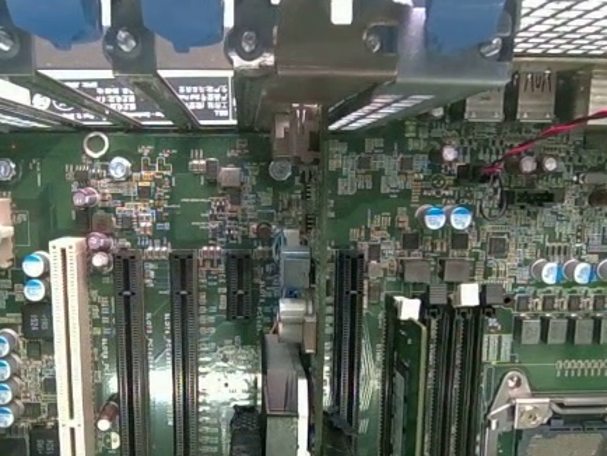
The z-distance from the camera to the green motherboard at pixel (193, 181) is 201mm.
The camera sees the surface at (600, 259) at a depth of 220mm.
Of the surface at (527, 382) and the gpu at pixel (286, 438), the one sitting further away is the surface at (527, 382).
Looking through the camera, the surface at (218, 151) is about 201mm away.
